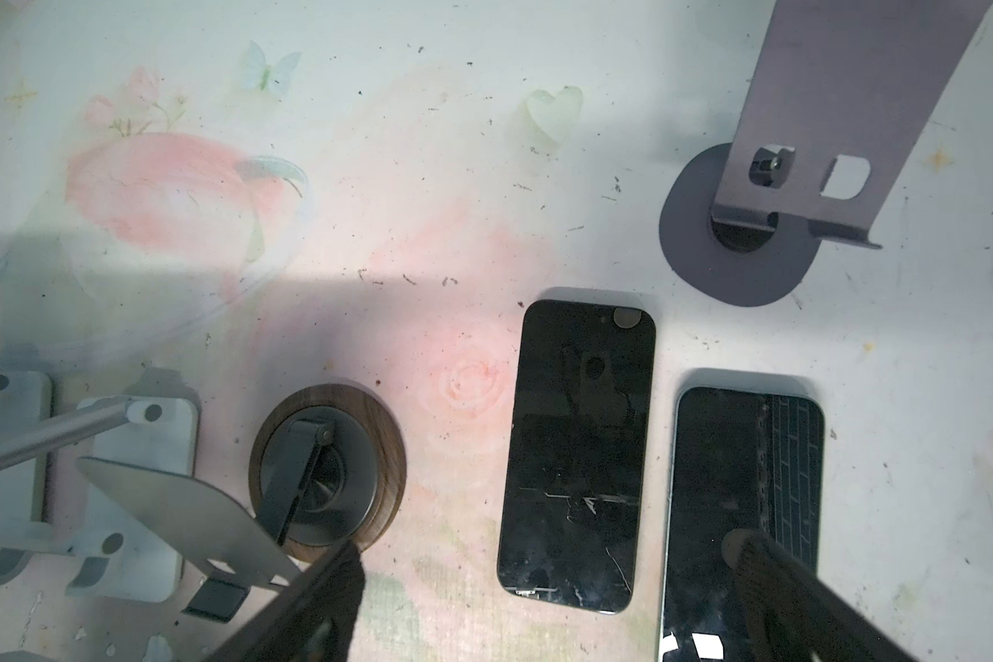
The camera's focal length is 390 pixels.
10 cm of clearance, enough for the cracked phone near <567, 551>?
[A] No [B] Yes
B
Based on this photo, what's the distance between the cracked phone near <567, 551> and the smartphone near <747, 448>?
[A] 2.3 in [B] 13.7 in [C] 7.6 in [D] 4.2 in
D
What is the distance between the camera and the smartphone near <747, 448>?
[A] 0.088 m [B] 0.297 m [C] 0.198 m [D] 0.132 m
C
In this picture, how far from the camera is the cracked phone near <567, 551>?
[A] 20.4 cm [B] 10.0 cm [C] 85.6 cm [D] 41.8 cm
A
